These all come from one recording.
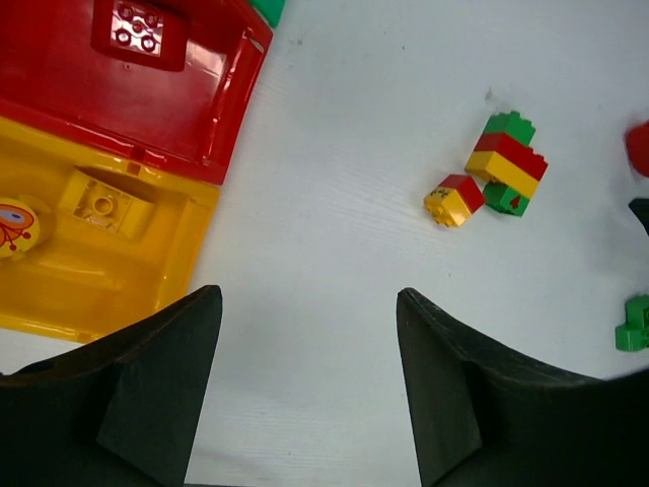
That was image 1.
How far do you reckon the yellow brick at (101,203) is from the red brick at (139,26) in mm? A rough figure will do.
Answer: around 127 mm
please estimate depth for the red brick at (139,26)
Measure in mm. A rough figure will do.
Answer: around 272 mm
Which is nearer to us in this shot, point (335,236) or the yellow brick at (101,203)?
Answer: the yellow brick at (101,203)
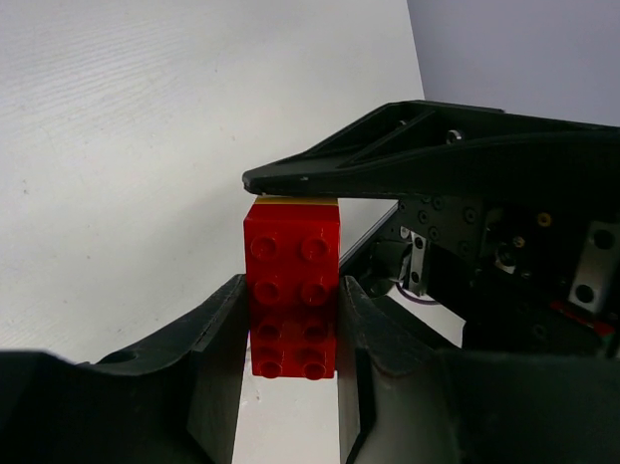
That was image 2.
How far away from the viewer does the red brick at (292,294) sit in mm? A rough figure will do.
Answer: around 133 mm
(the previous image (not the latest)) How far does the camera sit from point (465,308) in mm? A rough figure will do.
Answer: around 423 mm
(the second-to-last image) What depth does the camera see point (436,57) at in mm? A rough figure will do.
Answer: around 356 mm
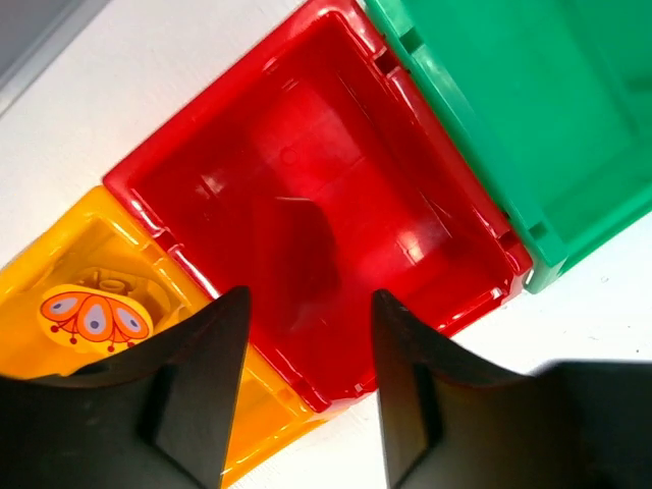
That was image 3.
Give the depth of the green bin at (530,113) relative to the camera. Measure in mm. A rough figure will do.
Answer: around 221 mm
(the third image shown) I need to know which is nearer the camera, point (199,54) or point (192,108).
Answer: point (192,108)
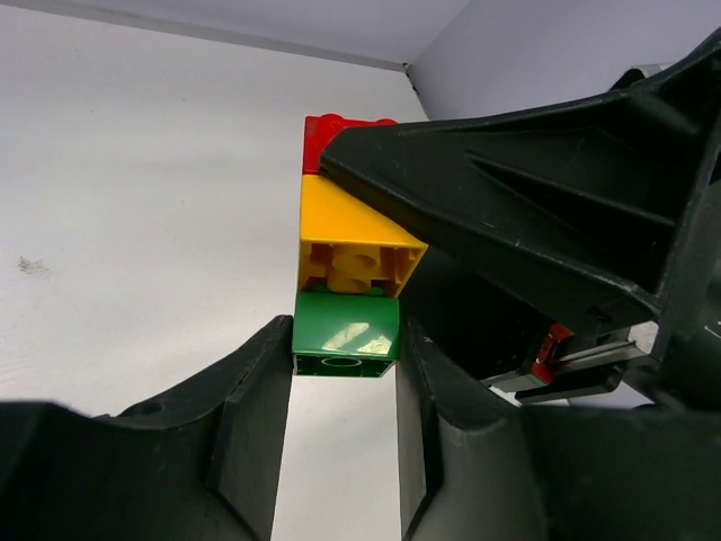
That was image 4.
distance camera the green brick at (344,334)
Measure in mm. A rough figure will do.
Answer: around 127 mm
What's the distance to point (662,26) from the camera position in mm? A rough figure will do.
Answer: around 556 mm
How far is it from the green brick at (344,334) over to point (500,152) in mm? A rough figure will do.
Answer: around 64 mm
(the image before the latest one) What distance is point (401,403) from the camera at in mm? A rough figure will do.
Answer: around 99 mm
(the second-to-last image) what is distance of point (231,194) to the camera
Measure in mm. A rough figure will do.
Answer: around 230 mm
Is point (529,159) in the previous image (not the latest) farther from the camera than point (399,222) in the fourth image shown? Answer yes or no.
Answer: yes
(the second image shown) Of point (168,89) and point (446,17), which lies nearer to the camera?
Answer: point (168,89)
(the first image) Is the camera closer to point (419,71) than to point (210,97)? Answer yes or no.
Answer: no
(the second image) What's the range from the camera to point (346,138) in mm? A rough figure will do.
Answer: around 164 mm
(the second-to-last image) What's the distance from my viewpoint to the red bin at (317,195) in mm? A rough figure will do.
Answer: around 232 mm
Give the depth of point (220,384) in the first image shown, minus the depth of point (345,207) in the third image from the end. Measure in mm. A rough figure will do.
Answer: -196 mm
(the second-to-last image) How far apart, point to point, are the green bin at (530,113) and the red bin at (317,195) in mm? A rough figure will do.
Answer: around 128 mm
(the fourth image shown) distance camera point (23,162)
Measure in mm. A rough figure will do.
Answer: around 357 mm
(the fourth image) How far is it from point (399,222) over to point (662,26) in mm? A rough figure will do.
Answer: around 664 mm
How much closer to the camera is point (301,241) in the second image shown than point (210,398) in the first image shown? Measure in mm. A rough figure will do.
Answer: 236 mm
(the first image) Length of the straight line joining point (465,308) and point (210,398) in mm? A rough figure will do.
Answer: around 274 mm
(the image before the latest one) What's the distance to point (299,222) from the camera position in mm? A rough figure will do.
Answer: around 236 mm
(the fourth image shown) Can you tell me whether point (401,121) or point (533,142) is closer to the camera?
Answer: point (533,142)
